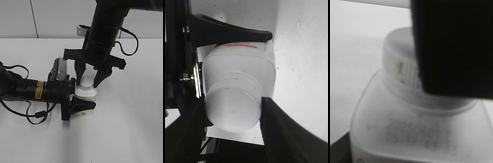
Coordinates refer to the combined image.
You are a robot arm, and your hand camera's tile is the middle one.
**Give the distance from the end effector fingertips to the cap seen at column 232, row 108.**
About 1.7 cm

